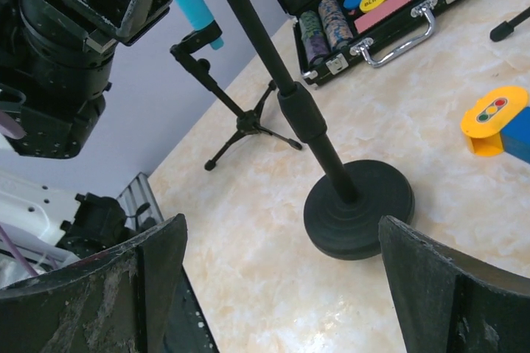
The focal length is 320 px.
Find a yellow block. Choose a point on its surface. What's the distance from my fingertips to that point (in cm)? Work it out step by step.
Where the fingertips would meet: pixel (282, 223), depth ≈ 14.9 cm
Yellow block: pixel (503, 103), depth ≈ 28.9 cm
Ahead = object depth - fingertip depth = 28.9 - 14.9 = 14.0 cm
Right of the fingertips ≈ 19.8 cm
Down from the fingertips ≈ -9.0 cm
Straight-line distance = √(ahead² + right² + down²) = √(14.0² + 19.8² + (-9.0)²) = 25.9 cm
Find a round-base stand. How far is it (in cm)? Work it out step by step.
Pixel: (340, 222)
Edges: (318, 248), (396, 168)
Span in pixels = √((396 - 318)² + (248 - 168)²) = 112 px
True span ≈ 10.8 cm
Distance from the camera = focal length × true span / span in pixels = 320 × 10.8 / 112 = 30.9 cm
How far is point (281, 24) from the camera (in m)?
0.813
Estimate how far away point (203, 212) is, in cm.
53.8
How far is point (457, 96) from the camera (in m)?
0.362
